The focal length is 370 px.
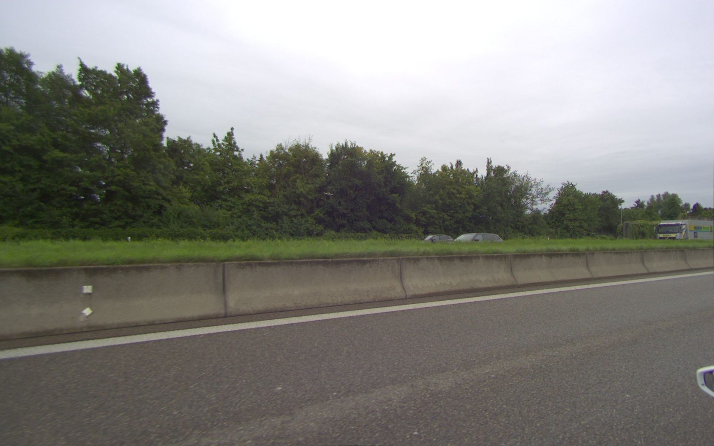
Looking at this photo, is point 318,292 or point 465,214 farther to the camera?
point 465,214

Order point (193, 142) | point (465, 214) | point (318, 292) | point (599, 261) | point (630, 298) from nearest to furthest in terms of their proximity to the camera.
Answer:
point (318, 292), point (630, 298), point (599, 261), point (465, 214), point (193, 142)

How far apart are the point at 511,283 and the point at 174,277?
7.53 meters

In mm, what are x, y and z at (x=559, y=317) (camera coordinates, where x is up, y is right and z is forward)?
(-1445, 3287, 6020)

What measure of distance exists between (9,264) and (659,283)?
1385 centimetres

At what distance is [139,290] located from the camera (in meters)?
5.29

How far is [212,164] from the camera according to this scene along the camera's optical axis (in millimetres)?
40765

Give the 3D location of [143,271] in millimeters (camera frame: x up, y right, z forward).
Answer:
(-638, -3134, 5305)

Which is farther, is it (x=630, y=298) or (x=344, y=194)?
(x=344, y=194)

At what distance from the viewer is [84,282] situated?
16.3ft

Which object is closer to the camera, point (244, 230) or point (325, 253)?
point (325, 253)

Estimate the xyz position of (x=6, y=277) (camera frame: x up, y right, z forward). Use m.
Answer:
(-0.63, -4.42, 4.58)

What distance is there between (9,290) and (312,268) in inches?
161

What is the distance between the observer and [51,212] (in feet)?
91.9

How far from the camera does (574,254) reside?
1100cm

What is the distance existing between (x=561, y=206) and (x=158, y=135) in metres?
64.8

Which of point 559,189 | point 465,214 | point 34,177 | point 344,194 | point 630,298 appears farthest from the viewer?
point 559,189

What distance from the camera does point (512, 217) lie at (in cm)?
5844

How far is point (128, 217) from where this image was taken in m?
30.6

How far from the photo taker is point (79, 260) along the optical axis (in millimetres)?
5139

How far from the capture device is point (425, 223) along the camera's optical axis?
161 ft

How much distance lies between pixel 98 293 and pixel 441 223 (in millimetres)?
45981

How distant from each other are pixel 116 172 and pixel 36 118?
7.39 meters
